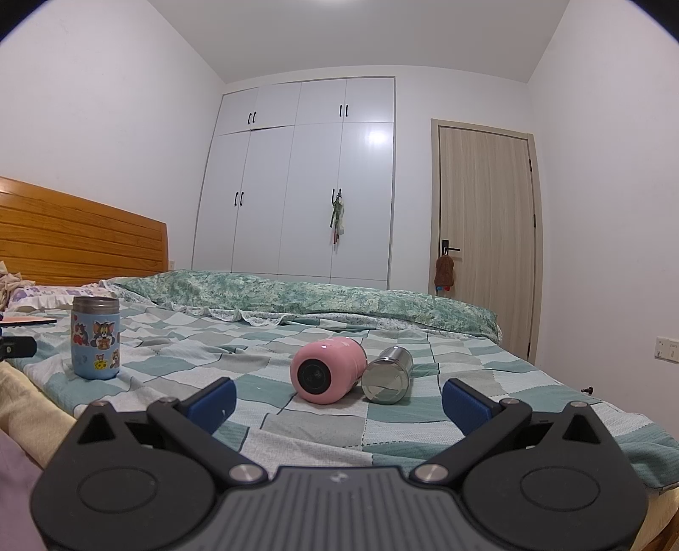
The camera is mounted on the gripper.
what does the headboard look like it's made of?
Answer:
it looks like it's made of wood.
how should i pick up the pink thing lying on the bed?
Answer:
close the jaws gently around its rounded body, since it's on its side and could roll.
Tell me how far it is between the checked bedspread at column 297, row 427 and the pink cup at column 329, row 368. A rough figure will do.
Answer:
0.1 m
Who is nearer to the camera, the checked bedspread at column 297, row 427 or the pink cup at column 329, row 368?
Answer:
The checked bedspread is closer.
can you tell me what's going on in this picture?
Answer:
a black two-jawed gripper is facing a bed with a few cups or containers on it, in a white room with a tall wardrobe and a closed door.
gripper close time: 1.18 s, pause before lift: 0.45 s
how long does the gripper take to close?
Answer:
it takes 1.18 s to close.
